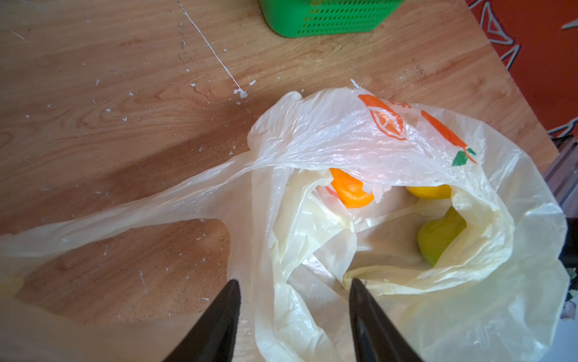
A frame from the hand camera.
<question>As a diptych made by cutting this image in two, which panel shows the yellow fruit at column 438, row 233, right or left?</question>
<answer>right</answer>
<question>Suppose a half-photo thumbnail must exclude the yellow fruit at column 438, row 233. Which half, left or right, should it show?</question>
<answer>left</answer>
